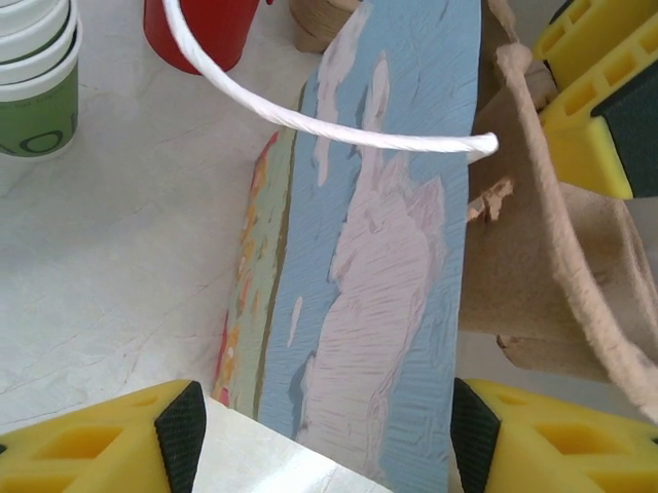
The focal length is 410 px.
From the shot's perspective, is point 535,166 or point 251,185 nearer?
point 535,166

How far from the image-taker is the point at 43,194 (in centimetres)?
29.3

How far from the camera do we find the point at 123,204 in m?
0.315

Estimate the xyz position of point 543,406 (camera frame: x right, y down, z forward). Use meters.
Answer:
(0.041, 0.029, 0.074)

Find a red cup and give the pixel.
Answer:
(196, 31)

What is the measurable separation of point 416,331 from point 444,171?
0.036 metres

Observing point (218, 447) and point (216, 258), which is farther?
point (216, 258)

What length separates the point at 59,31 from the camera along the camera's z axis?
0.204 m

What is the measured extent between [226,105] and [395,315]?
13.13 inches

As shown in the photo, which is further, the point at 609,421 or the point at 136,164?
the point at 136,164

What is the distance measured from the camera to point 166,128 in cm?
34.6

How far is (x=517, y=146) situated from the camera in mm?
98

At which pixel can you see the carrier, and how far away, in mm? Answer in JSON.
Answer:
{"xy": [535, 298], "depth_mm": 93}

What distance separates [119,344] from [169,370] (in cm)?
4.0

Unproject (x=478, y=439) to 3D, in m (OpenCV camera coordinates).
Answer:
(0.030, 0.037, 0.078)

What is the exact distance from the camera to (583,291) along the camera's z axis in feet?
0.256

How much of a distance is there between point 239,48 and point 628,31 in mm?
312

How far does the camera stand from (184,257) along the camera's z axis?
0.324 meters

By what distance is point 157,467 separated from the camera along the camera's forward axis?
0.069m
